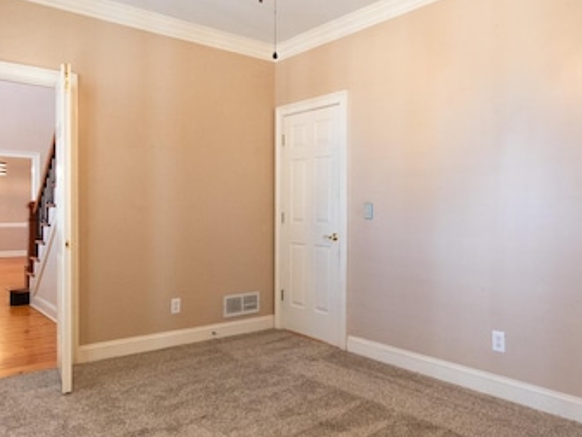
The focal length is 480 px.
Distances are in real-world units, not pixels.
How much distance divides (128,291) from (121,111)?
1478 millimetres

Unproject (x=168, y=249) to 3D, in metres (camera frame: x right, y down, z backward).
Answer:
(-1.07, 0.27, -4.15)

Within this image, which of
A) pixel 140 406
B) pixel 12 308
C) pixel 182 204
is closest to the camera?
pixel 140 406

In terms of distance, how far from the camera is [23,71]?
3.42 metres

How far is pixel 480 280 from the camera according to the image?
3181 mm

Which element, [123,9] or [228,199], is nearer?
[123,9]

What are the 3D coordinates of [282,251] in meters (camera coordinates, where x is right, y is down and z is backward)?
(-0.09, 0.32, -4.73)

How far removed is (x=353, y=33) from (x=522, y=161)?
182cm

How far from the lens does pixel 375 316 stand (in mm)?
3838

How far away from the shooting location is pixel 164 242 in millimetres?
4129

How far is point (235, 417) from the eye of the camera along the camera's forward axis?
2766mm

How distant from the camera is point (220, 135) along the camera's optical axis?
4442mm

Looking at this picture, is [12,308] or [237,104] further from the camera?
[12,308]

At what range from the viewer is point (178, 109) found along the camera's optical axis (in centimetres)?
418

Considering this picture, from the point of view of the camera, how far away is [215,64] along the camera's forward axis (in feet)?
14.4

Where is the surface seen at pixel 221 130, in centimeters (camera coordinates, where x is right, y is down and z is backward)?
(-65, -83, -445)

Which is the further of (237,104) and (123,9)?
(237,104)

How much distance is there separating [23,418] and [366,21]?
12.0 feet

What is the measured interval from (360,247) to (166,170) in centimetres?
179

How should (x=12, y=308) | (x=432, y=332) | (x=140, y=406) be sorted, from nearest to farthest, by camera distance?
1. (x=140, y=406)
2. (x=432, y=332)
3. (x=12, y=308)

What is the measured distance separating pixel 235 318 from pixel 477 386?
7.32ft

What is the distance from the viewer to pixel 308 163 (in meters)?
4.46

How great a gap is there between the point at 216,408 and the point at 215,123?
8.37 feet
